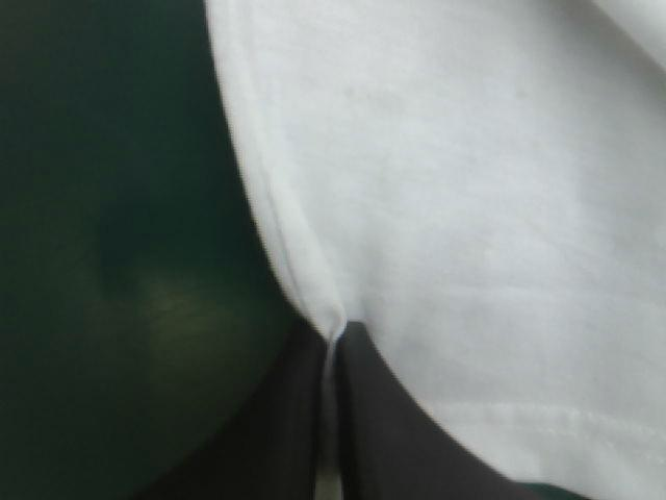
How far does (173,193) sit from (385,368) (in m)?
0.055

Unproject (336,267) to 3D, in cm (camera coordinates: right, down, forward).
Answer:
(0.2, 1.0, 11.4)

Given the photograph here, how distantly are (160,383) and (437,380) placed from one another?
0.209 feet

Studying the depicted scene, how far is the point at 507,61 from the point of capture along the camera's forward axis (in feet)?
0.361

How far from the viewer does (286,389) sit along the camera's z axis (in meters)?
0.086

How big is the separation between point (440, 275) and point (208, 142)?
0.057 m

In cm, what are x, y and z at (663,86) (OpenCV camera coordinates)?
(7.0, -2.9, 10.9)

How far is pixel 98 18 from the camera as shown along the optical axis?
0.095m

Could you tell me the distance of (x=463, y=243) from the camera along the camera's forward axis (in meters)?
0.113

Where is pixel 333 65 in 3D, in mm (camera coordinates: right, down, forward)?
(1, -34, 109)

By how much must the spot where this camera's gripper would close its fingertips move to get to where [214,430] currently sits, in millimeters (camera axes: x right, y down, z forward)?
(-29, 18, 5)

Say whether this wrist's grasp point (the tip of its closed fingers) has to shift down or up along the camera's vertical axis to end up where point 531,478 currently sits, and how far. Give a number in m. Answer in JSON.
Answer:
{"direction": "down", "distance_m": 0.027}

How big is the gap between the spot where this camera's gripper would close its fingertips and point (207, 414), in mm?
34

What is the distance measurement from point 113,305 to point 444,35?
0.092 meters

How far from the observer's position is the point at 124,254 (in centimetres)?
11.0

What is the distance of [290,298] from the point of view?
11.3cm

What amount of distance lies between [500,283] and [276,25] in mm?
73

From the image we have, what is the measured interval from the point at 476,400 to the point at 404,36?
8.3cm

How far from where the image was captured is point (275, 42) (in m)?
0.106

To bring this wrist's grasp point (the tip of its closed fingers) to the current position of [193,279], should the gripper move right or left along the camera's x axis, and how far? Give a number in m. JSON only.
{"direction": "left", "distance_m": 0.031}

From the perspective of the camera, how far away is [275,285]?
0.113 meters

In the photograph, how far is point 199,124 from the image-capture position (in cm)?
10.2
